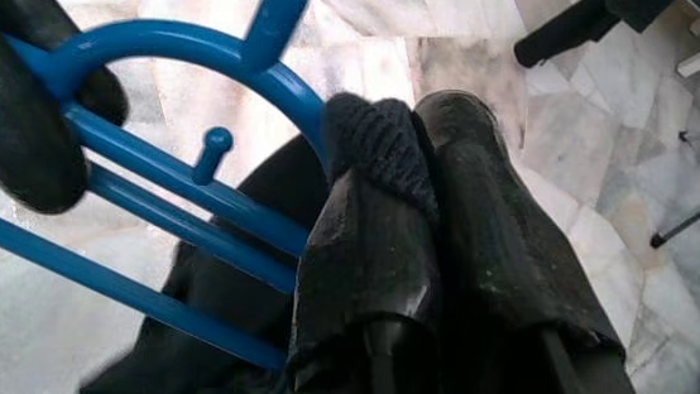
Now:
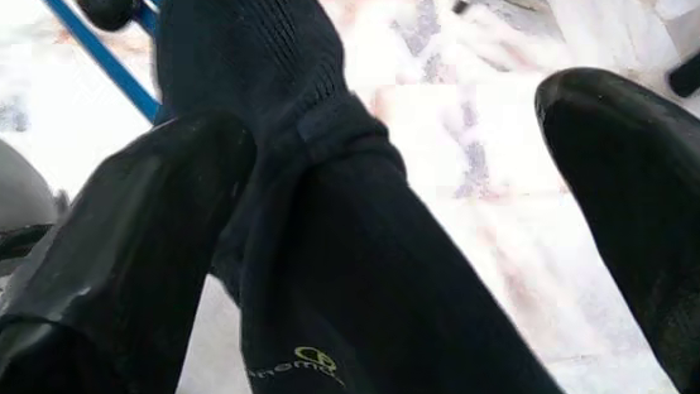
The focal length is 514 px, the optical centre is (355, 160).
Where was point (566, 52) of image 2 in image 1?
[427, 17]
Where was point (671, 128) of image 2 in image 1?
on the gripper
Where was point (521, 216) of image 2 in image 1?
hidden
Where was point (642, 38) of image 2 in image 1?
[493, 6]
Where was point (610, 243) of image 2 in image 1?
on the gripper
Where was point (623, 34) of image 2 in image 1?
[477, 2]
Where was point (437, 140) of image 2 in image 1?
hidden
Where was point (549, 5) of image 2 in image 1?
out of view
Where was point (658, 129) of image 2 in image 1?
on the gripper
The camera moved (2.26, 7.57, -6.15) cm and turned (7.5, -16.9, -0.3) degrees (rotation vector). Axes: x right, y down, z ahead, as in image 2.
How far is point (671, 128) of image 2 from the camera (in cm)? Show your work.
Match in image 1: it moves with the camera, so can't triangulate
Depth by eye ≈ 7.0 cm
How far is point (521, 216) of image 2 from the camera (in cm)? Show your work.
Match in image 1: hidden, so can't triangulate
Depth by eye ≈ 100.2 cm
